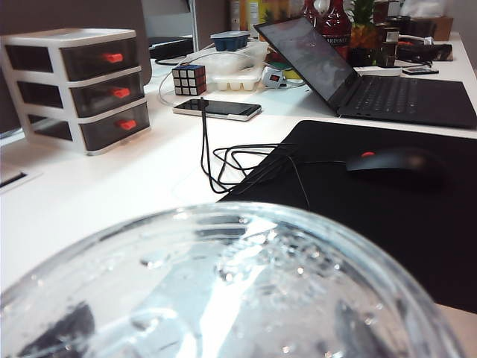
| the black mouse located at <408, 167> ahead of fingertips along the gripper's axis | 26.9 centimeters |
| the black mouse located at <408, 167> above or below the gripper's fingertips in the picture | Above |
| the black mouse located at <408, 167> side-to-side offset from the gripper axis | Right by 18.5 centimeters |
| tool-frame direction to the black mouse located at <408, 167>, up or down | Down |
